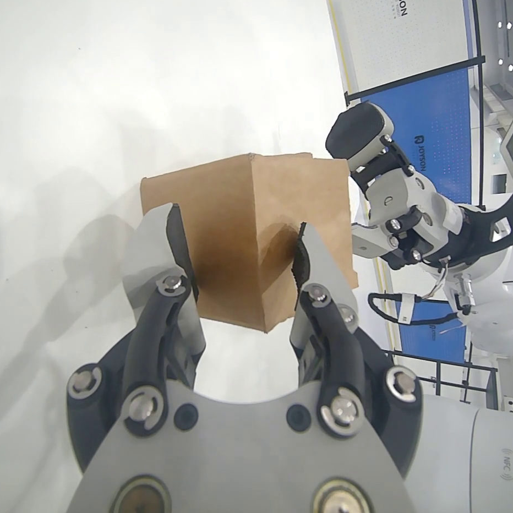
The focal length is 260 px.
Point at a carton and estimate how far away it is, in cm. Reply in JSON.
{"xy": [271, 210], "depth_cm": 11.9}
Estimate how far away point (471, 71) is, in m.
2.09
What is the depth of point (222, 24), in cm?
22.4
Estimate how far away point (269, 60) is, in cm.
29.1
